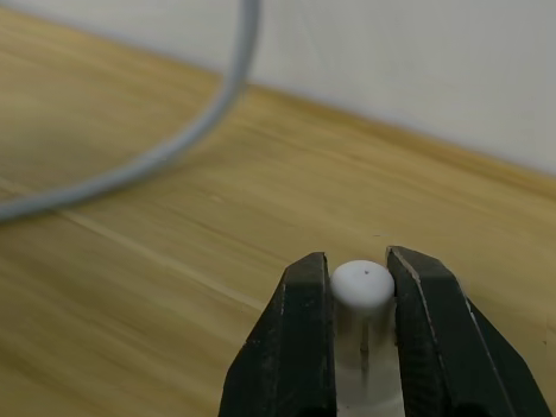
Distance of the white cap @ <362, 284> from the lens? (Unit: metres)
0.087 m.
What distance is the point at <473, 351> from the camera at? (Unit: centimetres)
6.3 cm.
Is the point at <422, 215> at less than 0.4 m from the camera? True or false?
True.
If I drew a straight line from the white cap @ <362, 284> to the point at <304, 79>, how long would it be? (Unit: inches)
5.2 in.
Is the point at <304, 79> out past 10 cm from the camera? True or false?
True.
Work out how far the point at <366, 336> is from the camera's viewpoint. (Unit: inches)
3.5 in.
